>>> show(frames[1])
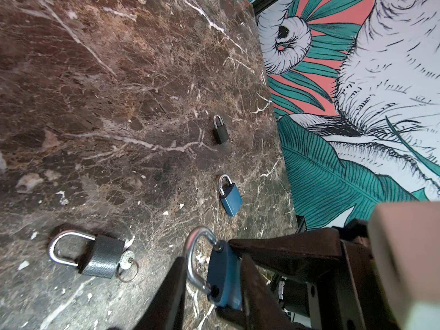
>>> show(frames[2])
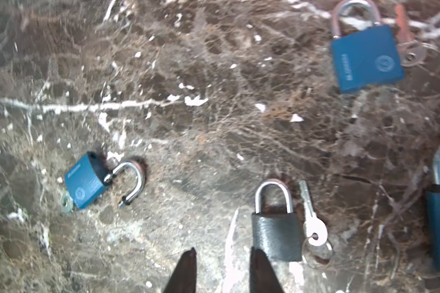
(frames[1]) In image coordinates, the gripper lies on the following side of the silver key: right.
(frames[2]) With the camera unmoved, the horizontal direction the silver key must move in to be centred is left.
